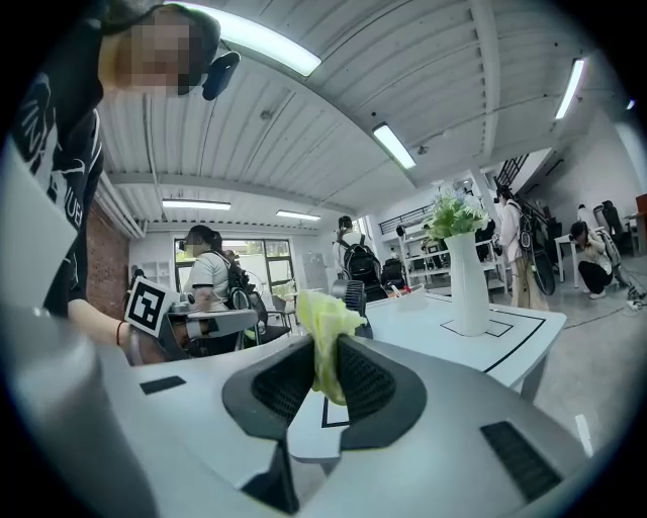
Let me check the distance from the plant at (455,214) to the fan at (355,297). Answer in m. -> Measured point to point, the plant at (455,214) and the fan at (355,297) are 0.29 m apart.
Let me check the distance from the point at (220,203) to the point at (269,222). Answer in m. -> Measured point to point, the point at (220,203) and the point at (269,222) are 2.09 m apart.
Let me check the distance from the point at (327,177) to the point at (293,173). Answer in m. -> Measured point to point, the point at (327,177) and the point at (293,173) are 0.69 m apart.
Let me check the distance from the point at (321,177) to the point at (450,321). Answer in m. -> Measured point to point, the point at (321,177) and the point at (450,321) are 3.09 m apart.
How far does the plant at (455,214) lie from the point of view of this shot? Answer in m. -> Along the camera's viewing axis, the plant at (455,214) is 0.25 m out.
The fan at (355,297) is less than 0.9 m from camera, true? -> yes
